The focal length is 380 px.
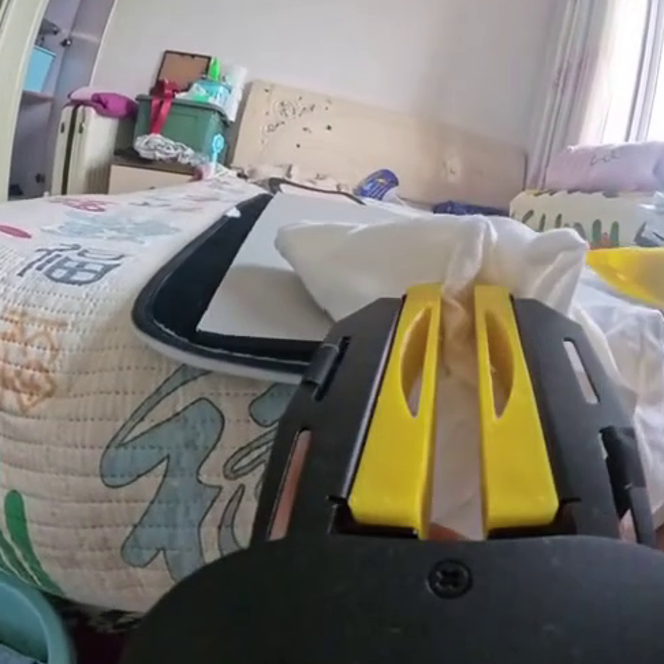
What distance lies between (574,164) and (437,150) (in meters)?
1.417

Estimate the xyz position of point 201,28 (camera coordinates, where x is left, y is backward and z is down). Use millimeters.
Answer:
(1247, -2469, -2283)

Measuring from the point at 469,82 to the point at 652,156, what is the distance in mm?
2115

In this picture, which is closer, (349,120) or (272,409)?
(272,409)

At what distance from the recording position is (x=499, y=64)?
256.9 cm

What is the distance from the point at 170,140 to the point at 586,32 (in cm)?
313.1

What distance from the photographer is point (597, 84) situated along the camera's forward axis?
179.2 centimetres

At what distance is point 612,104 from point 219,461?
9.836ft

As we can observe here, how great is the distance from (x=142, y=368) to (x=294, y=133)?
288.3 cm

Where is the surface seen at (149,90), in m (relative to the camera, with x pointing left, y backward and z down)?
(1.566, -2.560, -1.740)

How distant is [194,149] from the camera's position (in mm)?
2389

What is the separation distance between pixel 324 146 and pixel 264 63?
85.8cm

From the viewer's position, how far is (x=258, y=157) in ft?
8.916

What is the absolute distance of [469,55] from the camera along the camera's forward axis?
8.384ft

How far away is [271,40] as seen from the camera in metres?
2.534

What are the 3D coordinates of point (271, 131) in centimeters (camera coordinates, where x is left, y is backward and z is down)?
(53.5, -269.5, -145.7)

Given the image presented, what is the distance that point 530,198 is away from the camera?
175.3 cm

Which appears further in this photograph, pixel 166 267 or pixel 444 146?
pixel 444 146

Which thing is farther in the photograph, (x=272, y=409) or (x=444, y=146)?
(x=444, y=146)

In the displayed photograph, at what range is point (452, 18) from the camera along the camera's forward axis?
2.435m

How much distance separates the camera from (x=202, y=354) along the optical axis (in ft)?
0.780
